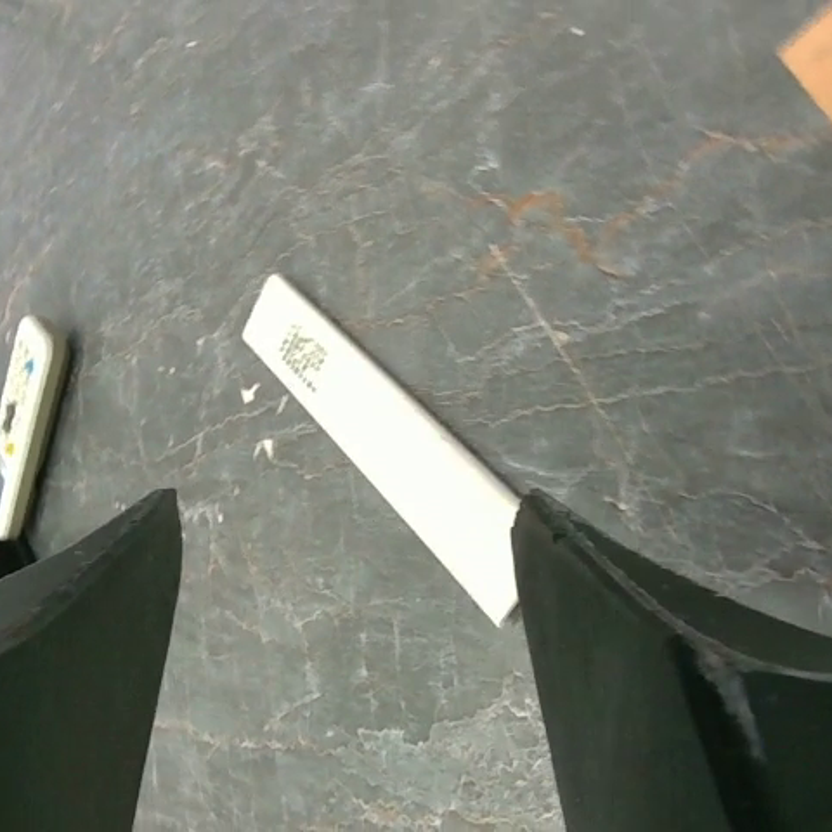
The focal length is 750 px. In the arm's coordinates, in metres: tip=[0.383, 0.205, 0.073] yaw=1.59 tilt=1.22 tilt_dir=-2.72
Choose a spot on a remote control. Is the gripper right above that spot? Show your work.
Remote control: at (39, 351)
Going straight down, the gripper lands at: (529, 510)
Offset right in the picture ≈ -0.301 m
Offset up in the picture ≈ 0.095 m
Picture right, in the arm's axes = (cos(yaw), sin(yaw)) = (cos(1.59), sin(1.59)) = (-0.019, 1.000)
Picture up, in the arm's axes = (-sin(yaw), cos(yaw)) = (-1.000, -0.019)
Move = offset right × picture right + offset up × picture up = -0.301 × (-0.019, 1.000) + 0.095 × (-1.000, -0.019) = (-0.089, -0.303) m
Goal = tip + move = (0.383, 0.205) + (-0.089, -0.303) = (0.294, -0.098) m
Length of the move = √((-0.089)² + (-0.303)²) = 0.316 m
Lined up (within 0.02 m)? 0.316 ≥ 0.02, so no
